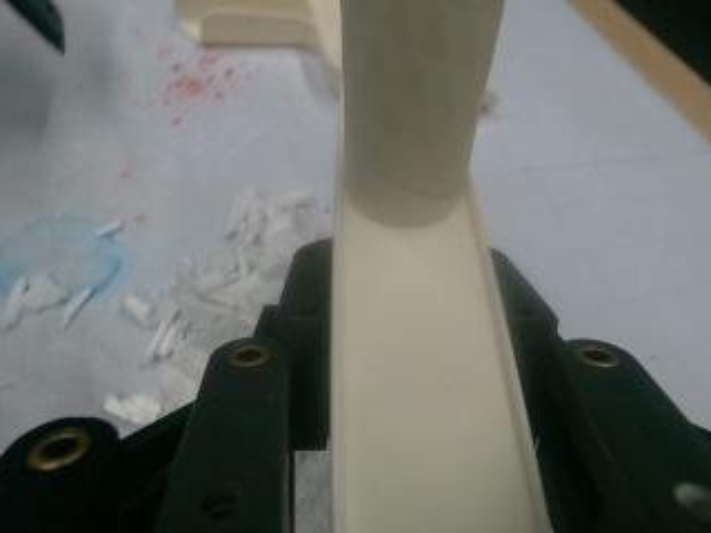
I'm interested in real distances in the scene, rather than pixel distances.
The distance from pixel x=661, y=265 to pixel x=263, y=254 is 7.9 inches.
From the viewpoint of this photo, pixel x=321, y=327 is 3.2 inches away.
Measured point to point, pixel x=29, y=132 and pixel x=58, y=209 are 2.2 inches apart.
Looking at pixel x=518, y=61 and pixel x=661, y=265, the one further back is pixel x=518, y=61.
The z-distance from the camera to pixel x=58, y=209 is 8.3 inches.
The segment joining pixel x=518, y=61 and pixel x=554, y=56 has a length of 1.4 inches.
The distance between the camera and pixel x=554, y=56 comes out to 14.2 inches.
The distance from the camera to pixel x=263, y=254 is 8.2 inches.
